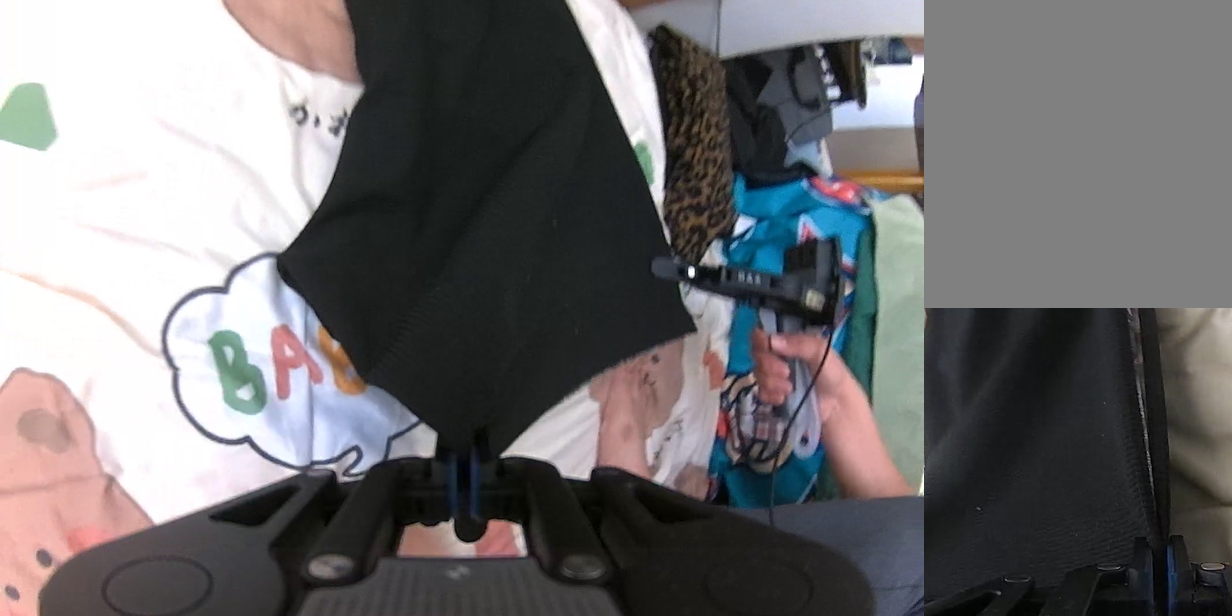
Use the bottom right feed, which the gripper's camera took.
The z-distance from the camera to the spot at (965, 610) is 7.6 centimetres.
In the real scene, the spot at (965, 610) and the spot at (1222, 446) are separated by 13.9 centimetres, point to point.
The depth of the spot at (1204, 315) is 19.7 centimetres.
